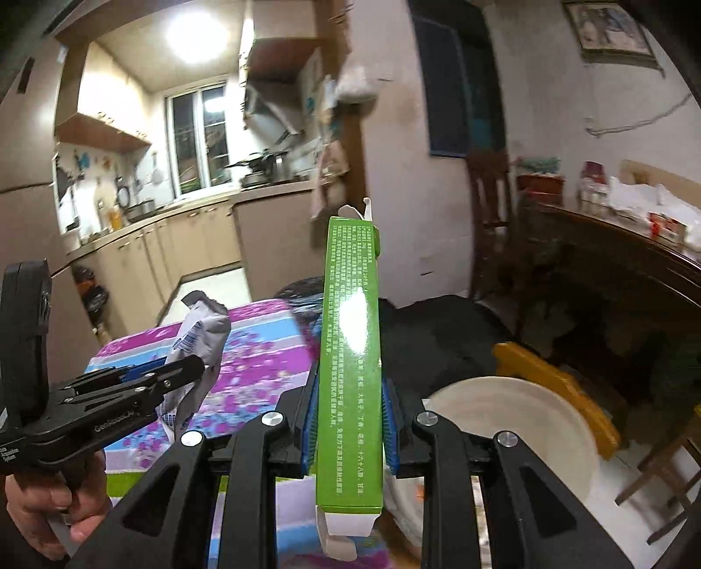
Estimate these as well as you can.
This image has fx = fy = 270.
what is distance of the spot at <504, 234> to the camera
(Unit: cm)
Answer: 146.6 cm.
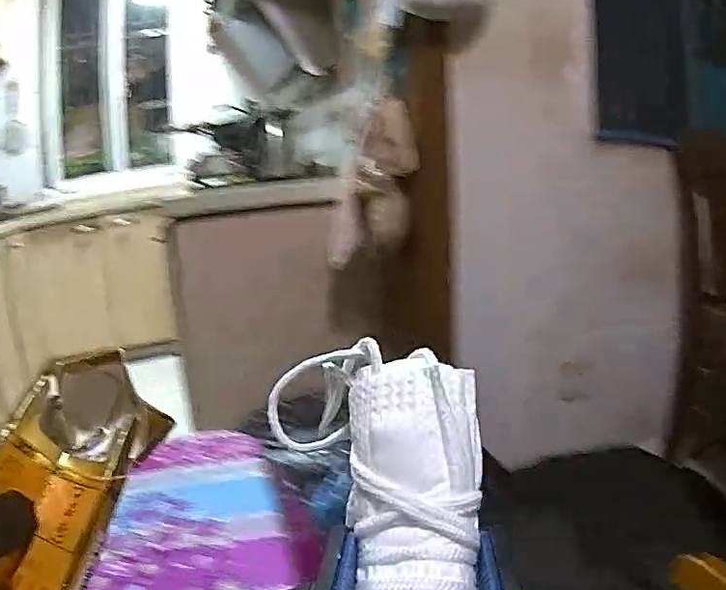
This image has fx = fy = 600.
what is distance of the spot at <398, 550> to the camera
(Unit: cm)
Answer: 10.5 cm.
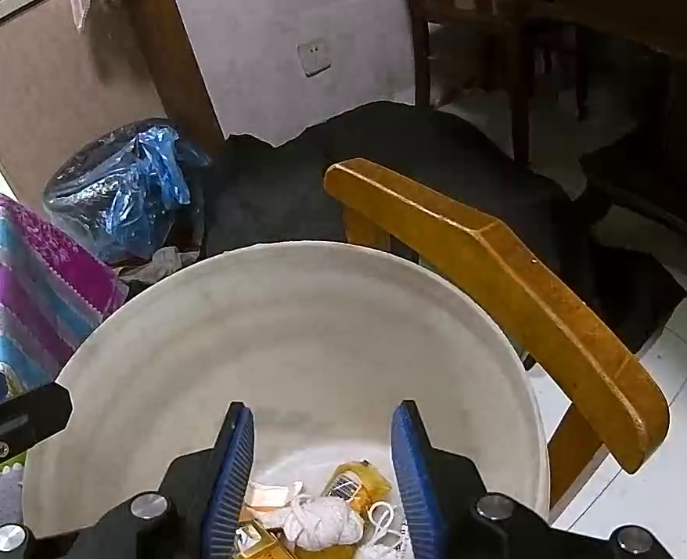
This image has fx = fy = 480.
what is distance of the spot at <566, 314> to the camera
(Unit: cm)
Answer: 21.2 cm.
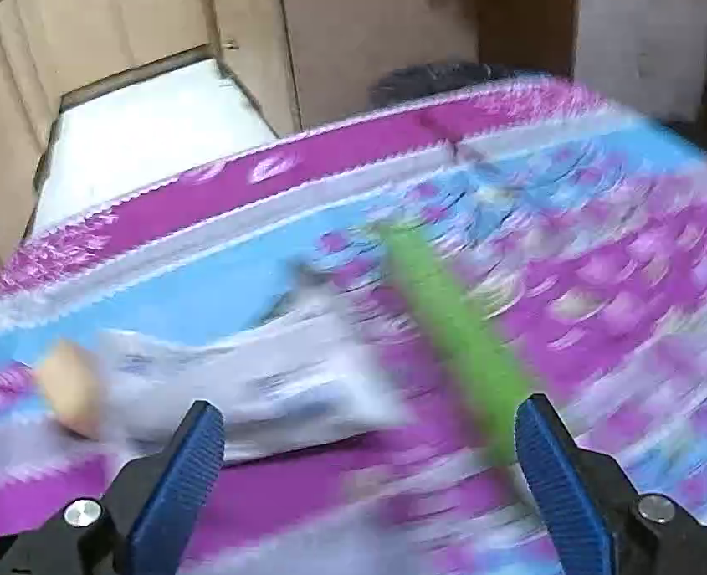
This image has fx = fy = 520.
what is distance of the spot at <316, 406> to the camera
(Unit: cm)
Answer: 19.1 cm.
